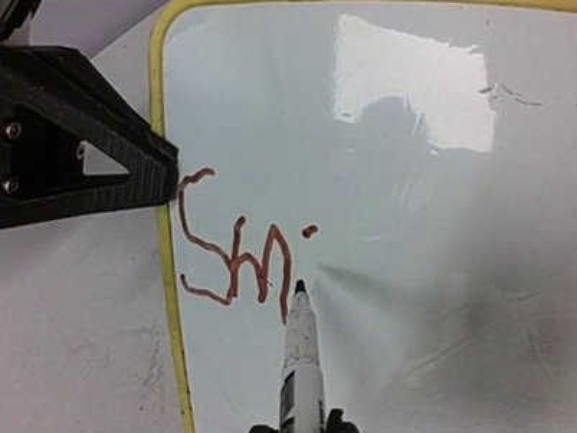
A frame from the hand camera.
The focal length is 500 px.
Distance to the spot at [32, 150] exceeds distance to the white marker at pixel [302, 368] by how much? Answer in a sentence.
That's about 2.4 inches.

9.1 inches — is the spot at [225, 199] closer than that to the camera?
yes

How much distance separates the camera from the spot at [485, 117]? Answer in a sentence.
The camera is 4.7 inches from the spot at [485, 117].

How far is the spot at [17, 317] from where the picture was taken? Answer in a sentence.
It's roughly 12.9 inches from the lens.

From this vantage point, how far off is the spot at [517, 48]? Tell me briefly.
Somewhere near 4.3 inches.

